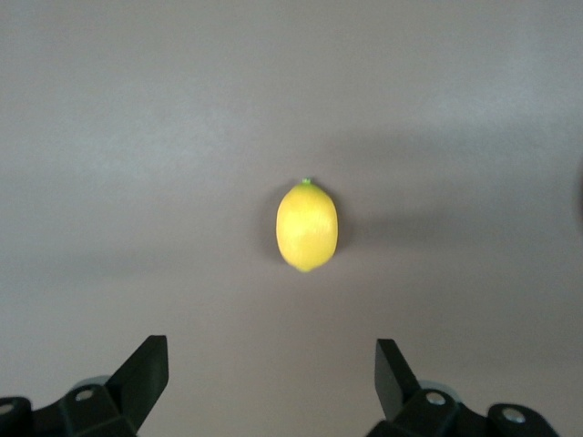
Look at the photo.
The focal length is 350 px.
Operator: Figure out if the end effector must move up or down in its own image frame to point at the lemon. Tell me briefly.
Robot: Up, as the camera sees it.
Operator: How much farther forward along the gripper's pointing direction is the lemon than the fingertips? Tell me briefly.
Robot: About 17.7cm.
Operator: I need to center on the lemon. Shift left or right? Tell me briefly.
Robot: It's right for the lemon.
